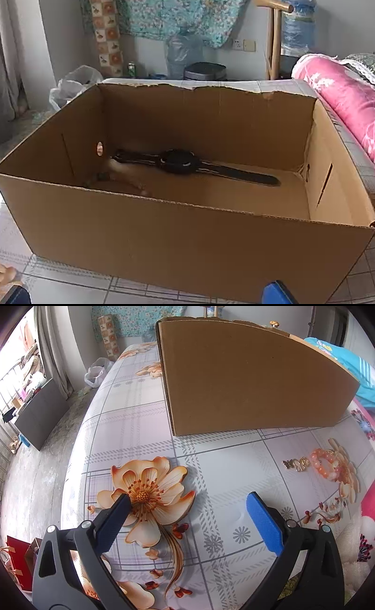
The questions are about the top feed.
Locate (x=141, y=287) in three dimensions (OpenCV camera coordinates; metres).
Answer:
(-0.040, 0.122, 0.237)

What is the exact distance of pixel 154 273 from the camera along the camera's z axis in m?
0.225

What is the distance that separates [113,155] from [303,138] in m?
0.269

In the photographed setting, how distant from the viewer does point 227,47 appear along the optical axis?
2.050 metres

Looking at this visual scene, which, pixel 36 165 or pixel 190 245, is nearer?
pixel 190 245

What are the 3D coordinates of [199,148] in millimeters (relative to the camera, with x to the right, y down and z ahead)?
(17, -4, 402)

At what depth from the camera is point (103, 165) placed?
0.400 meters

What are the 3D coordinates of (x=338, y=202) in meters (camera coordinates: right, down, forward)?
(0.132, 0.037, 0.222)

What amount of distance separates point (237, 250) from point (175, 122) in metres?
0.235

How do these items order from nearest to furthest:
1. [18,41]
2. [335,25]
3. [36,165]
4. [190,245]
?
[190,245] < [36,165] < [18,41] < [335,25]

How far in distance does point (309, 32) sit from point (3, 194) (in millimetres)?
1981

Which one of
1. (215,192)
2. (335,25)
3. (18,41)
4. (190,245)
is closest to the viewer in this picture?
(190,245)

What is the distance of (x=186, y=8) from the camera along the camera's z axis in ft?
6.307

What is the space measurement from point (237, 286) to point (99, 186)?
0.731 ft

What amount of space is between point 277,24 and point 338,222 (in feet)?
3.055

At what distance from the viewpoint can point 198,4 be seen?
1.898 metres

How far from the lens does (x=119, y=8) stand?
1944 millimetres

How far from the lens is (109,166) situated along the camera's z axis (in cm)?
39.8

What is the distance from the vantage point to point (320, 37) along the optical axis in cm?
188.1

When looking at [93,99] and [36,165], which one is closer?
[36,165]

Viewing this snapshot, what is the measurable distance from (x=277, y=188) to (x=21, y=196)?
295 millimetres

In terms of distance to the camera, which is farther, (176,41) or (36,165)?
(176,41)

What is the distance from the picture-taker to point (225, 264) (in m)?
0.196
